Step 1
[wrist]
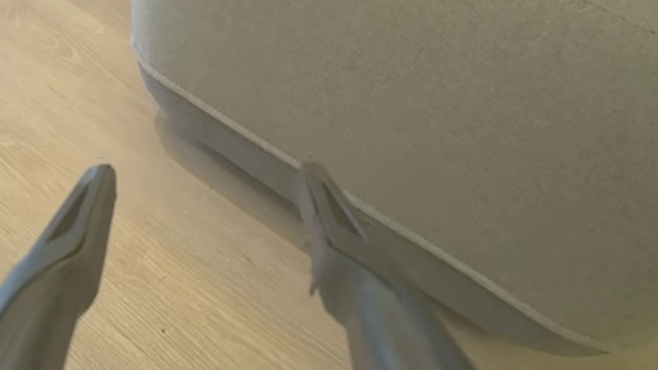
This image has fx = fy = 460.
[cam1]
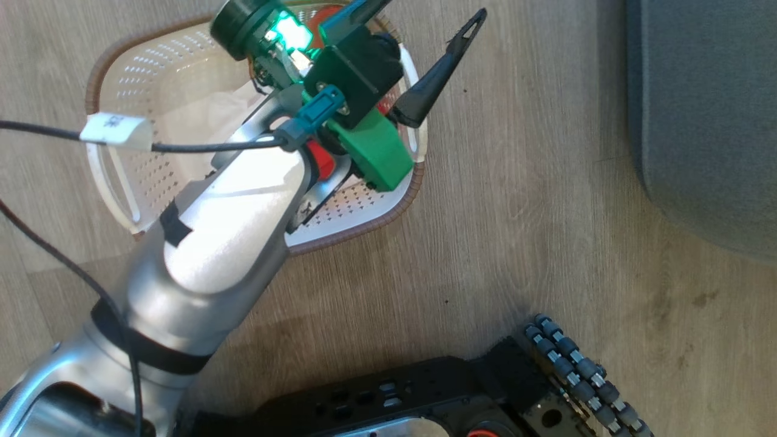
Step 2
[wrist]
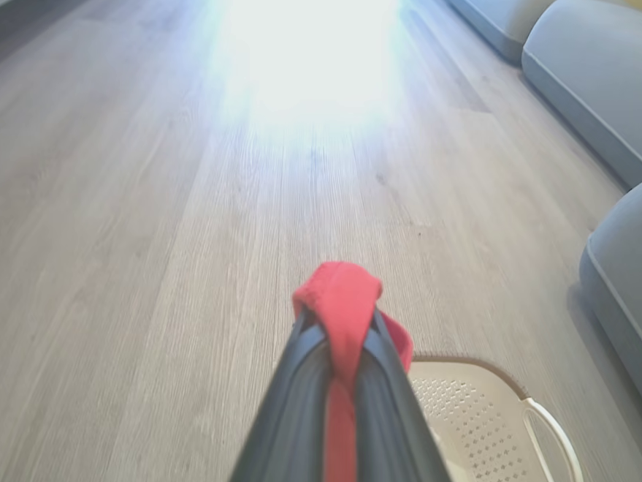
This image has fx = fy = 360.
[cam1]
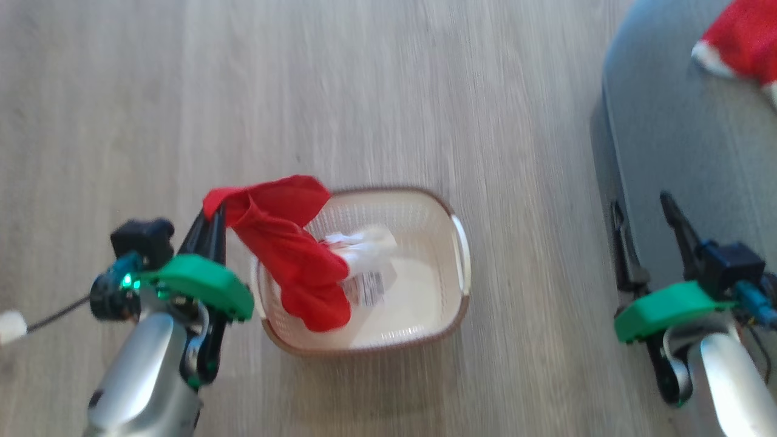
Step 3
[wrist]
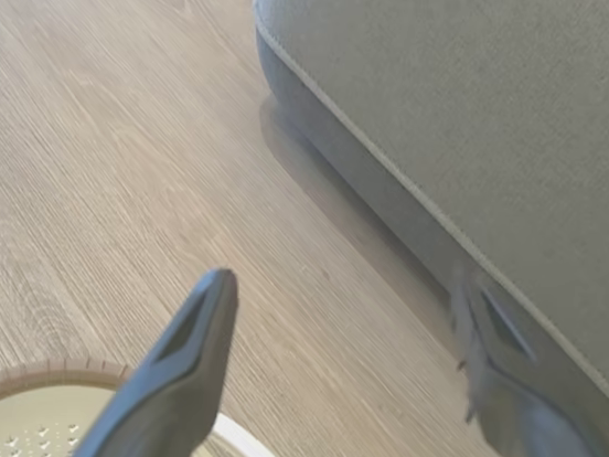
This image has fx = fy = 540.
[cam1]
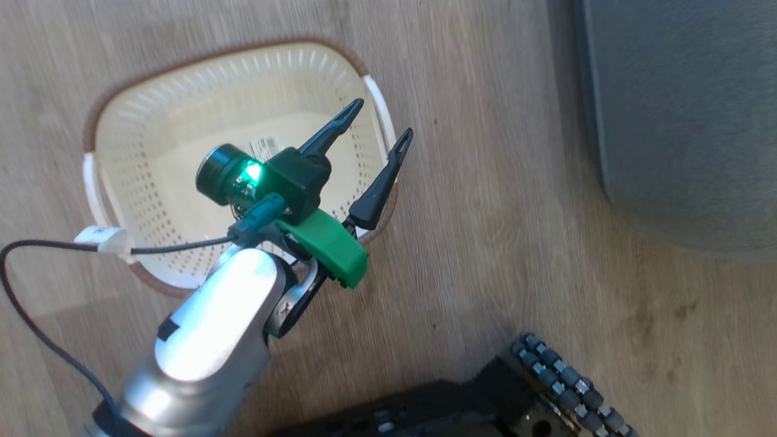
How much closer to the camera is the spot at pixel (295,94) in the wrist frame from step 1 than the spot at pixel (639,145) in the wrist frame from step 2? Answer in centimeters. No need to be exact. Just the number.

53

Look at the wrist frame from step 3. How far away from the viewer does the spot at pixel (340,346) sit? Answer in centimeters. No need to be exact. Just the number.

48

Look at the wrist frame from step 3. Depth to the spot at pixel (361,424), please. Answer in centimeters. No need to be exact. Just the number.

44

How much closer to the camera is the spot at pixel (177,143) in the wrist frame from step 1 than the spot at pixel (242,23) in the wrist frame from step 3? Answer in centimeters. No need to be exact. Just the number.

16

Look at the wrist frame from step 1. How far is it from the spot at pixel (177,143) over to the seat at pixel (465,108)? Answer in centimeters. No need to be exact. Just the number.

36

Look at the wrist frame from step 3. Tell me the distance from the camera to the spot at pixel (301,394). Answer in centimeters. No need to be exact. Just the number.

44

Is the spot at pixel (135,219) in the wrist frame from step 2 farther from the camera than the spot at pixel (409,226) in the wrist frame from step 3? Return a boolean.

True

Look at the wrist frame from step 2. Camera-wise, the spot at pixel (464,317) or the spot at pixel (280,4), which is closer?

spot at pixel (464,317)

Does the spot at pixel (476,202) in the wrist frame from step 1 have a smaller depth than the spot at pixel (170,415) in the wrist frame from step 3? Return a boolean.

False

